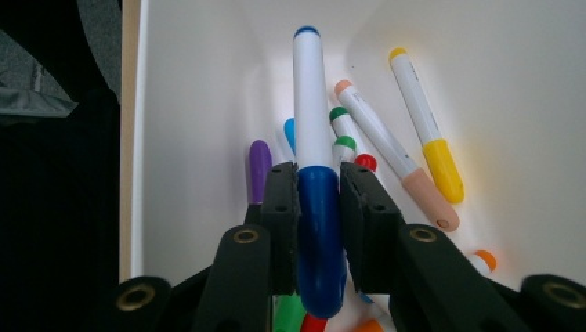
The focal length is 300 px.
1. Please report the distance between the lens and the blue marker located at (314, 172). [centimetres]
~10.3 centimetres.
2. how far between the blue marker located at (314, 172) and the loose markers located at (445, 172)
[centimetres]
~14.6 centimetres.
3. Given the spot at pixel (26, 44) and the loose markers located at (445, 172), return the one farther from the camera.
The spot at pixel (26, 44).
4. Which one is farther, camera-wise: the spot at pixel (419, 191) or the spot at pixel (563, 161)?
The spot at pixel (419, 191).
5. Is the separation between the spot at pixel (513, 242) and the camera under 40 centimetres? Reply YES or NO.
YES.
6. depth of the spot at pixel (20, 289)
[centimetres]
~21.2 centimetres.
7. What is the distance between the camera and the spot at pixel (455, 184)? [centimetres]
~20.8 centimetres.
